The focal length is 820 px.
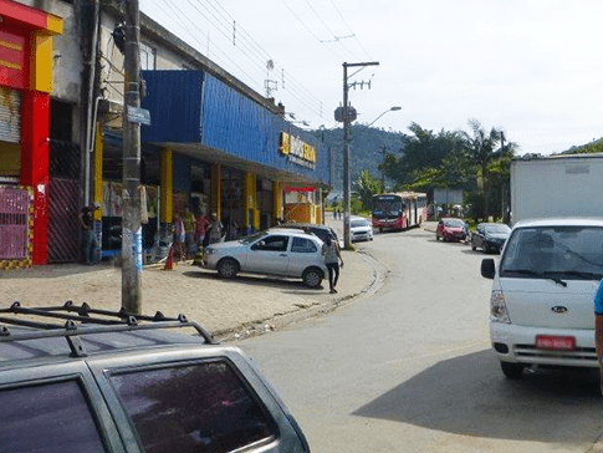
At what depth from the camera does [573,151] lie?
71.1 metres

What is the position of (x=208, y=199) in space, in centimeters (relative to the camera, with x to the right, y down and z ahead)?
(-352, -102, 3175)

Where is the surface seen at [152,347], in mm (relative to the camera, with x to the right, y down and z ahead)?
(-576, 471, 3272)

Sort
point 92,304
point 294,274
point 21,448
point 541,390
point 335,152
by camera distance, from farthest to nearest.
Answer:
point 335,152
point 294,274
point 92,304
point 541,390
point 21,448

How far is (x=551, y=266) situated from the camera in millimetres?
9129

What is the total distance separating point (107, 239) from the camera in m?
22.6

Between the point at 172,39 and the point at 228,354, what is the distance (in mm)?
24124

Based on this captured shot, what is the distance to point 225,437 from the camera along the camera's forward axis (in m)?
3.32

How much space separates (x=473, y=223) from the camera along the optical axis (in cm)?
7083

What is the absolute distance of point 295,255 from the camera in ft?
74.5

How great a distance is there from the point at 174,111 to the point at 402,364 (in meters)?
14.2

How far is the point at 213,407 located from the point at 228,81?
32391mm

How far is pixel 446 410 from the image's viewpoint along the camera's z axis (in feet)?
26.8

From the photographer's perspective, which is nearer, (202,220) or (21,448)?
(21,448)

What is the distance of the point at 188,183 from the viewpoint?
95.9 ft

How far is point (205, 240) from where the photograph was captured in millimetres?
28612

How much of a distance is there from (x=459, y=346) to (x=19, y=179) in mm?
11483

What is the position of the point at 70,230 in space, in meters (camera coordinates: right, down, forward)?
(-5.66, 0.10, 20.83)

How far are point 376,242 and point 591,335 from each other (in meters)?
40.7

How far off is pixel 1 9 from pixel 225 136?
888 centimetres

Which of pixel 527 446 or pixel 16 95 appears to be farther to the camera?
pixel 16 95

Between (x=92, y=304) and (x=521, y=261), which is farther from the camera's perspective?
(x=92, y=304)

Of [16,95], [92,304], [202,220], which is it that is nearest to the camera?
[92,304]
